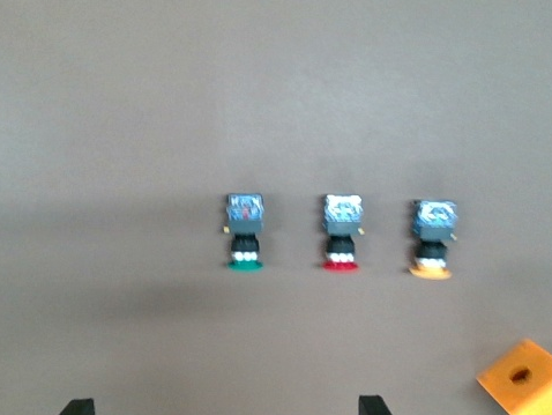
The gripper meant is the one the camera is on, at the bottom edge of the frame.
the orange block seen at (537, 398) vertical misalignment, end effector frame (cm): down by 11.7
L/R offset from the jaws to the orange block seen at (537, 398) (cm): right by 27.9
